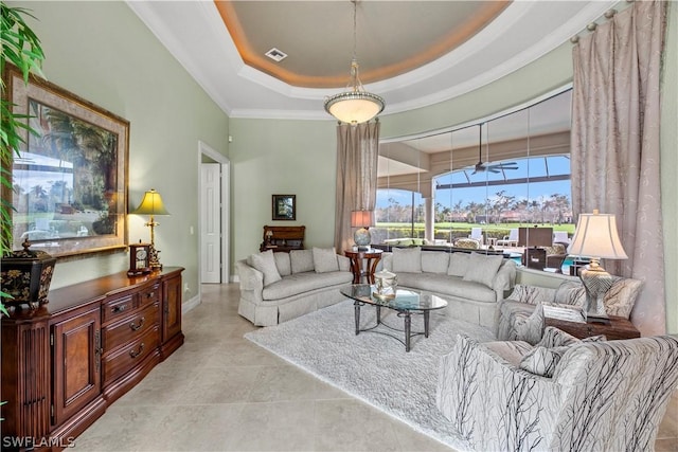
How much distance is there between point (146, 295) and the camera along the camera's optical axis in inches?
97.3

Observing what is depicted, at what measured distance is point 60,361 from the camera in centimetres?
165

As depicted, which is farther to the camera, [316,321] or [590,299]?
[316,321]

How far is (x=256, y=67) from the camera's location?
4.52 meters

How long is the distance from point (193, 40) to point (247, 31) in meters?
0.66

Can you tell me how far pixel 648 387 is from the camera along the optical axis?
4.56 feet

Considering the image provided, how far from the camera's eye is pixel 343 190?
19.0ft

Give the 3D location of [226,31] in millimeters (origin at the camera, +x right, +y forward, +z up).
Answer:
(-1344, 3416, 2322)

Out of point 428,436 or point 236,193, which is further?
point 236,193

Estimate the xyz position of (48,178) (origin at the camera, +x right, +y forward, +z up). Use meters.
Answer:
(-2.01, 1.98, 0.33)

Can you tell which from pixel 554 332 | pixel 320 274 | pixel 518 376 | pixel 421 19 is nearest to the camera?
pixel 518 376

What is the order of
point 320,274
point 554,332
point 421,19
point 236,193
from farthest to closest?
1. point 236,193
2. point 320,274
3. point 421,19
4. point 554,332

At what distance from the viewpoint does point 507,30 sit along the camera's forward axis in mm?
3299

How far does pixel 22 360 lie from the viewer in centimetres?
148

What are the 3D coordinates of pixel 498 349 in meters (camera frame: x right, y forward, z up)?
(1.04, 1.86, -0.80)

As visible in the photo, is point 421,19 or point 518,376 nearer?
point 518,376

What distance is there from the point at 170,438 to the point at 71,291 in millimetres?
1211

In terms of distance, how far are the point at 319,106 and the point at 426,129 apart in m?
2.05

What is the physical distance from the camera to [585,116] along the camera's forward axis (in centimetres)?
292

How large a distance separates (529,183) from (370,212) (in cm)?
242

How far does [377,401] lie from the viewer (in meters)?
2.13

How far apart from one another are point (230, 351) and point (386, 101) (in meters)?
4.74

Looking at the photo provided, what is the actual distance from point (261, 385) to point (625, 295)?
3.07 m
